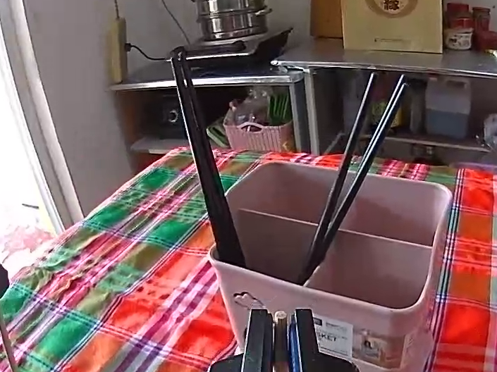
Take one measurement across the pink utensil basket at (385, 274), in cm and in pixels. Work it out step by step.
Real size ≈ 14.2 cm
Edges: (213, 266), (434, 297)
Size in pixels = √((434 − 213)² + (297 − 266)²) = 223 px
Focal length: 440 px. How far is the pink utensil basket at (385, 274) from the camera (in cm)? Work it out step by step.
Distance = focal length × real size ÷ size in pixels = 440 × 14.2 ÷ 223 = 28.0 cm
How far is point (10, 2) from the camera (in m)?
1.076
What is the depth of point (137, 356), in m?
0.355
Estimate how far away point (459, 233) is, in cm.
45.3
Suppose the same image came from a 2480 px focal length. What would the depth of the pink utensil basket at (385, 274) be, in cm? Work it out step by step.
Distance = focal length × real size ÷ size in pixels = 2480 × 14.2 ÷ 223 = 157.9 cm
